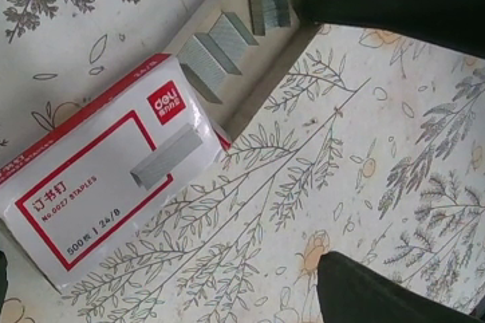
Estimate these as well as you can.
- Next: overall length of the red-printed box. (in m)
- 0.066 m
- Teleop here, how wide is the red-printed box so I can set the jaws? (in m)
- 0.039 m
